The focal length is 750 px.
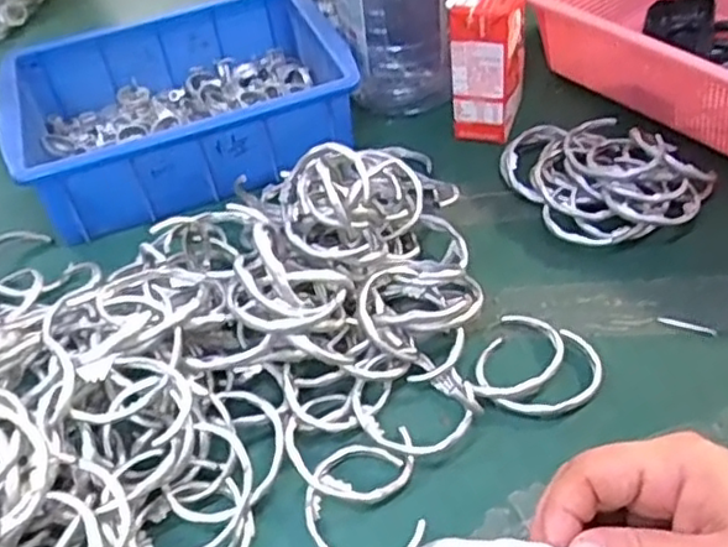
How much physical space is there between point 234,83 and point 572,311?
13.09 inches

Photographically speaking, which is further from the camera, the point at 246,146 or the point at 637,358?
the point at 246,146

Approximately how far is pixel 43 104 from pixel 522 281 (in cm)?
41.4

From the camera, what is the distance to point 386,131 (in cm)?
60.3

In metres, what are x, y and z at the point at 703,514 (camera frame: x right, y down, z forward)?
(0.122, 0.086, 0.269)

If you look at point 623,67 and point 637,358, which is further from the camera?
point 623,67

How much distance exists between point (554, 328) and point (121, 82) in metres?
0.41

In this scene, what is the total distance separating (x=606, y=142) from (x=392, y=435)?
0.26 meters

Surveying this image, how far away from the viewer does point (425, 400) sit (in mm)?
416

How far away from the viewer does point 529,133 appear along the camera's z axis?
0.54 m

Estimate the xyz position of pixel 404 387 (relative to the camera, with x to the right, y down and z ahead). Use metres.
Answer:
(0.023, 0.063, 0.420)

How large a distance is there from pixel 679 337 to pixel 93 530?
32.0cm

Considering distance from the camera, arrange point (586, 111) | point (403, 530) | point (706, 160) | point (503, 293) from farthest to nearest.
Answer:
point (586, 111) → point (706, 160) → point (503, 293) → point (403, 530)

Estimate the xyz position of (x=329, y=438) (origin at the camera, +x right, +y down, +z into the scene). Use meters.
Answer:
(-0.018, 0.088, 0.405)

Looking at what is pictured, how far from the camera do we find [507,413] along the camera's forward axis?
0.40 m

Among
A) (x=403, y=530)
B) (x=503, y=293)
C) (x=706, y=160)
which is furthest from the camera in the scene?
(x=706, y=160)

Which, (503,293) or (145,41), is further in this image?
(145,41)

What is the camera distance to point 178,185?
528 millimetres

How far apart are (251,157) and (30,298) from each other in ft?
0.56

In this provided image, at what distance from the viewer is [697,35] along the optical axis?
1.830 ft

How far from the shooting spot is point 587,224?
1.587 ft

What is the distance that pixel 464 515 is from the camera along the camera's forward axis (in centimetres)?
36.9

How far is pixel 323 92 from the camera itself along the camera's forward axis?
20.45 inches
